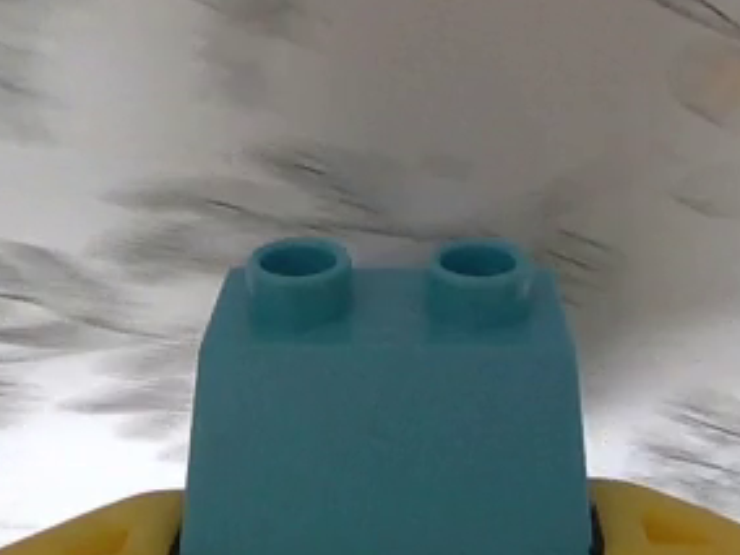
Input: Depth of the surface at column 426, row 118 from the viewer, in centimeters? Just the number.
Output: 11.5
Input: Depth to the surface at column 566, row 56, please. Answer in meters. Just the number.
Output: 0.110
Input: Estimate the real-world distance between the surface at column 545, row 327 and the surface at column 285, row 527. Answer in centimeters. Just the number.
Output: 2.7
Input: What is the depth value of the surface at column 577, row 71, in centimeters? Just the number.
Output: 11.1
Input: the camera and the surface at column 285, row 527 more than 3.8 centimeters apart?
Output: Yes
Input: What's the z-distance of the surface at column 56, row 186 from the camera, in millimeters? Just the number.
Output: 124
